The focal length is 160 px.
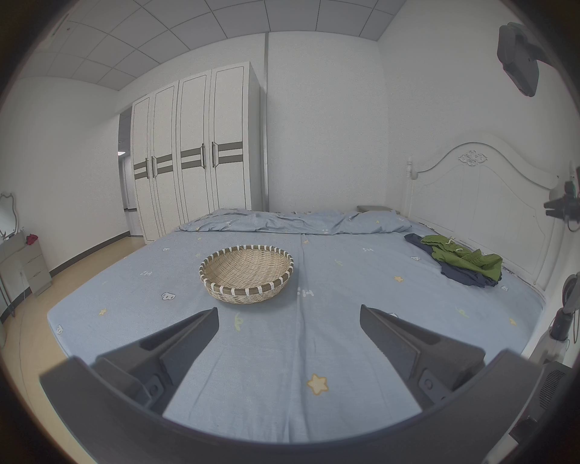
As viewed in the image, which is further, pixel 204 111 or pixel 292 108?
pixel 292 108

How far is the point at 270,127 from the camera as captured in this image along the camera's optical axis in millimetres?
1646

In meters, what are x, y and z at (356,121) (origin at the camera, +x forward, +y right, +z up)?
(1.582, 0.805, 1.348)

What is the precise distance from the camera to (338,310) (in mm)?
357

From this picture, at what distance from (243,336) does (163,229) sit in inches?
75.06

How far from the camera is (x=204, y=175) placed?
134.7 cm

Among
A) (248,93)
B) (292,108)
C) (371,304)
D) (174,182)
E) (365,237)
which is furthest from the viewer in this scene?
(292,108)

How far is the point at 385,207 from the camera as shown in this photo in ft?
5.70

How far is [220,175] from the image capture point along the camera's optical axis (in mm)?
1353

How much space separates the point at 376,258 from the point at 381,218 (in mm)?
507

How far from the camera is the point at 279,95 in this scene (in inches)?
59.45

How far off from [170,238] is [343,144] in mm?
1967

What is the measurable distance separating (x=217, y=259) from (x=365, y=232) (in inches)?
32.34

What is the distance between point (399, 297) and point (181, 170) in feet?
6.18

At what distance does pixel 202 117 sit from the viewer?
45.93 inches

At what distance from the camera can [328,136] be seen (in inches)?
65.57

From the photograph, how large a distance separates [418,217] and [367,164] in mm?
931

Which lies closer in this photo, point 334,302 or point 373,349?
point 373,349

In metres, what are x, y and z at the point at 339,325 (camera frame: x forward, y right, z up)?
(0.312, 0.113, -0.210)

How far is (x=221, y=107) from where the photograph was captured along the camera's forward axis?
1142mm

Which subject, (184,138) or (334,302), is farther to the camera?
(184,138)

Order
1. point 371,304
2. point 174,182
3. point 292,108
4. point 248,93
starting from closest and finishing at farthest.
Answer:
point 371,304 < point 248,93 < point 174,182 < point 292,108

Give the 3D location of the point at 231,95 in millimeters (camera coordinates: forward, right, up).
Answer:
(1104, -539, 1255)
